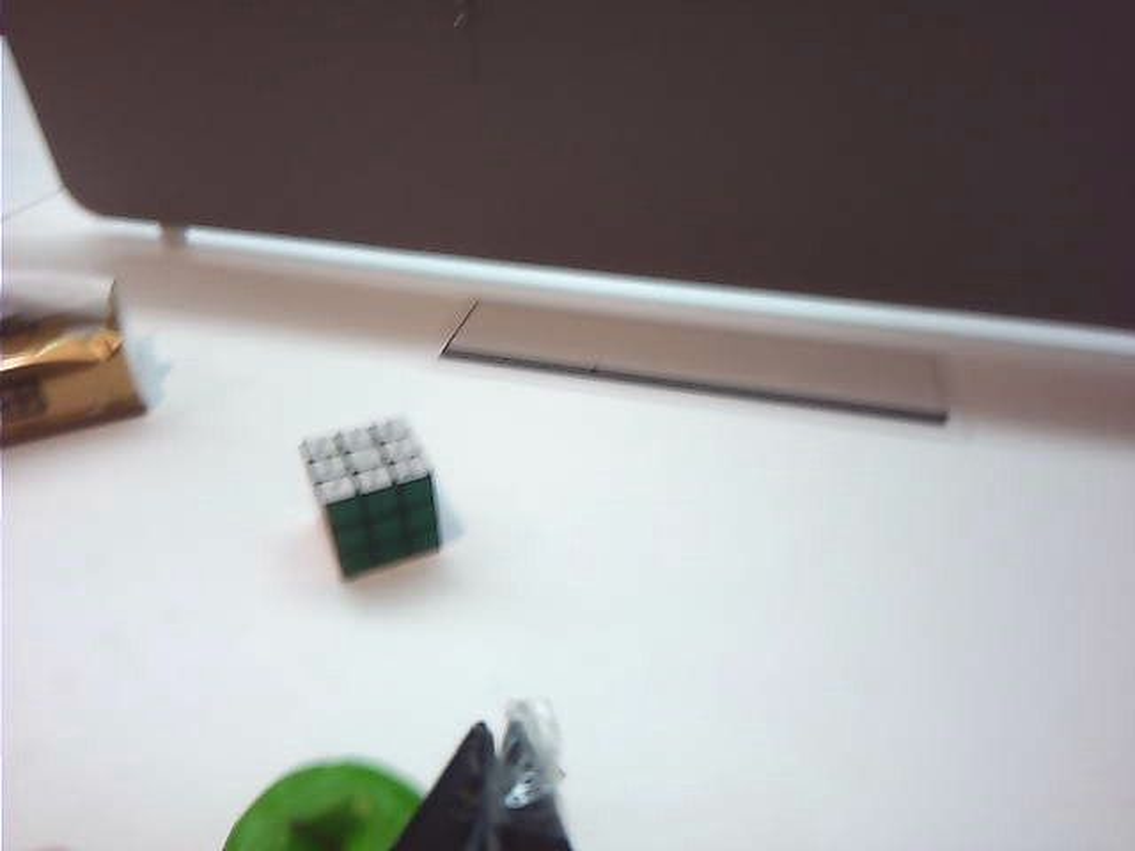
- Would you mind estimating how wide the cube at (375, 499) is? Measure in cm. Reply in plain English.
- Probably around 5.8cm.
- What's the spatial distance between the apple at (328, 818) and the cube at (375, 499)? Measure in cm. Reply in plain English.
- Close to 17.8cm.
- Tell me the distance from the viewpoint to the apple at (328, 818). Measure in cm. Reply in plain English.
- 26.3cm, roughly.
